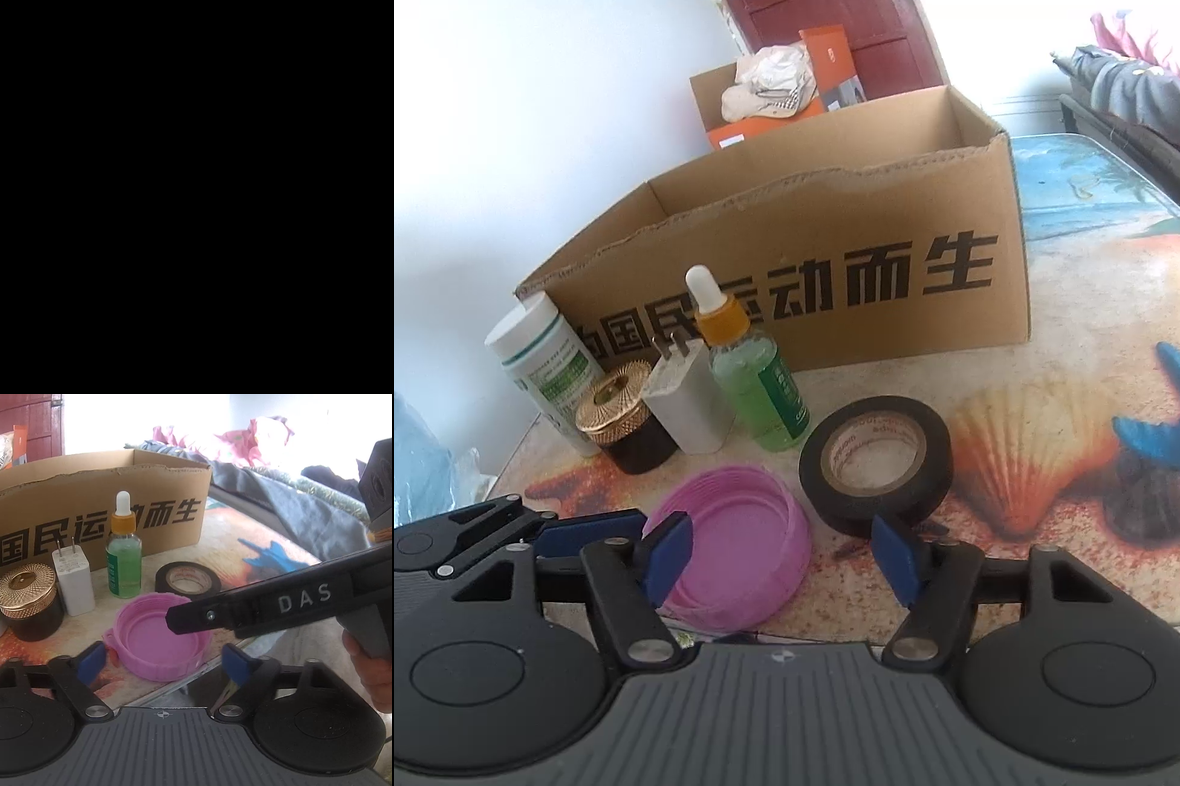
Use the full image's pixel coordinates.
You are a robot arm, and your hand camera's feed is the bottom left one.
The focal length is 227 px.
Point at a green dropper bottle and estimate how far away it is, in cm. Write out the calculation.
Pixel: (123, 551)
Edges: (106, 544), (141, 544)
Size in the image = 141 - 106 = 35 px
Physical size ~ 2.8 cm
Distance from the camera = focal length * physical size / size in the image = 227 * 2.8 / 35 = 18.2 cm
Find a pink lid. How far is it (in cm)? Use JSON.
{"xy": [160, 638], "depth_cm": 16.1}
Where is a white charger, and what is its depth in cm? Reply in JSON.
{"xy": [74, 582], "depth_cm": 16.1}
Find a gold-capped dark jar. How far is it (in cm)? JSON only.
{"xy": [28, 602], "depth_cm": 13.3}
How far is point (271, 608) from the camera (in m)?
0.083
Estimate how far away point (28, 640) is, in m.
0.153
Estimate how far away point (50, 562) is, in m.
0.193
